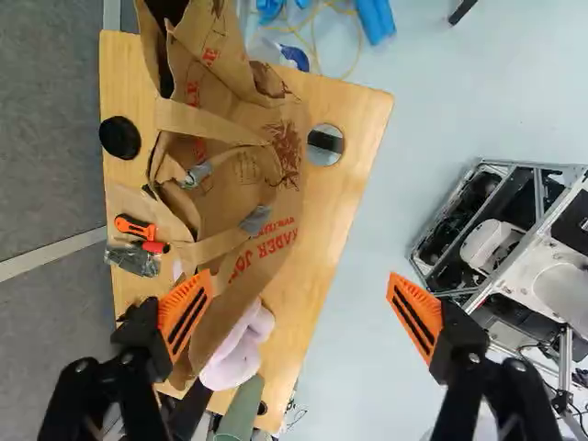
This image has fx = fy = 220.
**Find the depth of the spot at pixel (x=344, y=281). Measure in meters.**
The spot at pixel (x=344, y=281) sits about 1.283 meters away.

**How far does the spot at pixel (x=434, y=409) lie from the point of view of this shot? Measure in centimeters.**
It's 143.2 centimeters away.

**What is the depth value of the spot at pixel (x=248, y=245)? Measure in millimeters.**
Somewhere near 348 millimeters.

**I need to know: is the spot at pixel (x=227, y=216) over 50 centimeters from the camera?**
No.

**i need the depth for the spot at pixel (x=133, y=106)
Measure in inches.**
It's 18.0 inches away.

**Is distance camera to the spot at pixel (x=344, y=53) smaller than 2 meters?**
Yes.

